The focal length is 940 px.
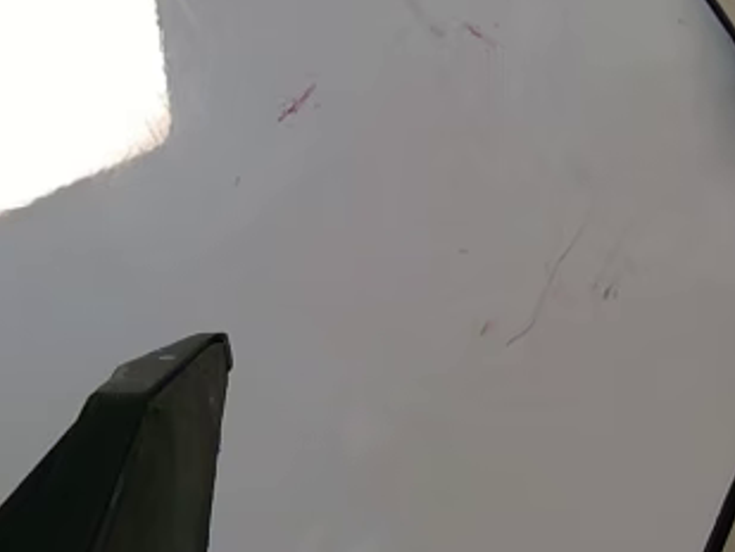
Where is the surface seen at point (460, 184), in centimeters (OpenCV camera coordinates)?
(2.1, -2.1, 21.5)

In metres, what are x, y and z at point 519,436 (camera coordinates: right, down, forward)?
(0.033, 0.034, 0.198)

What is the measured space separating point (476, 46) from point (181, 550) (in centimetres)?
17.3

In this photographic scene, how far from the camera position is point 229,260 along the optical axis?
17.3cm

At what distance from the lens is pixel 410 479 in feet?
0.59

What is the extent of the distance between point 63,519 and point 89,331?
78 mm

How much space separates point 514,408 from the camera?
20.0 centimetres

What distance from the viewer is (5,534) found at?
0.258 feet

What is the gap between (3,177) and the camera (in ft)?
0.51

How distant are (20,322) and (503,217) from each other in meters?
0.11

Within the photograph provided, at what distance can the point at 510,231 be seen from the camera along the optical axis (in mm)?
219

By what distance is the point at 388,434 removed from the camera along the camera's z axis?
18.1cm

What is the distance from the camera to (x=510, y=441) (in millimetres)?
196

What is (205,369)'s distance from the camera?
109 millimetres

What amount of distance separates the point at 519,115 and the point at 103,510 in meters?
0.18

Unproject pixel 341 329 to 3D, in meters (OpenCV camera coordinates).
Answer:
(-0.005, 0.010, 0.182)
